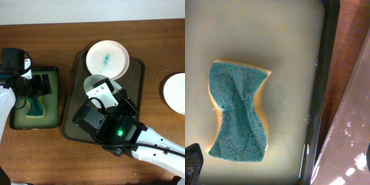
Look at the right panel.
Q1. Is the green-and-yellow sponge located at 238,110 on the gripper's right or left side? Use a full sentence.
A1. From the hand's current position, the green-and-yellow sponge located at 238,110 is to the left.

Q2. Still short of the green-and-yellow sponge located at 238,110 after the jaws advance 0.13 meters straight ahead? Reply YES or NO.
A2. NO

